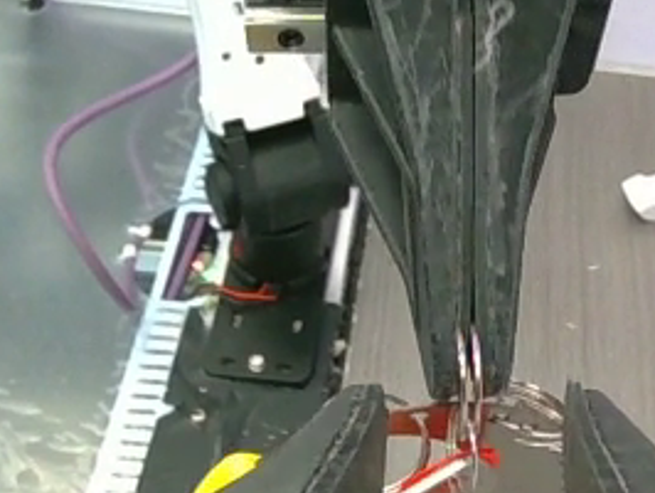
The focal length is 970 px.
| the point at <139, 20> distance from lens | 86.8cm |
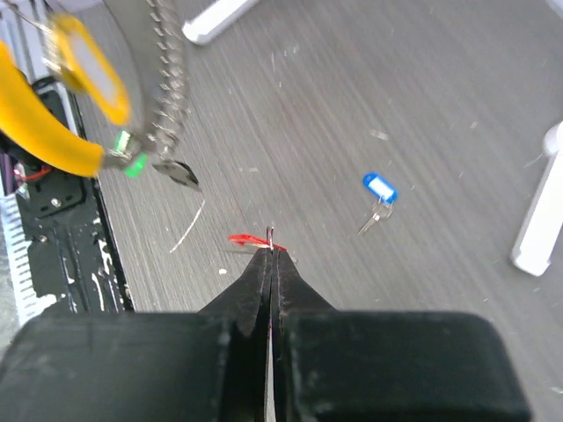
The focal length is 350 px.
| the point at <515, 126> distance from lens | 44.7cm |
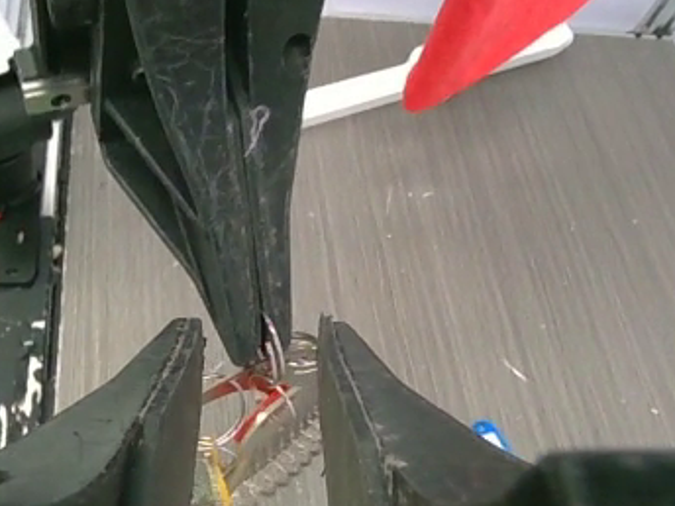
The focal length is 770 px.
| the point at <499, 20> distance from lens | 56.1cm |
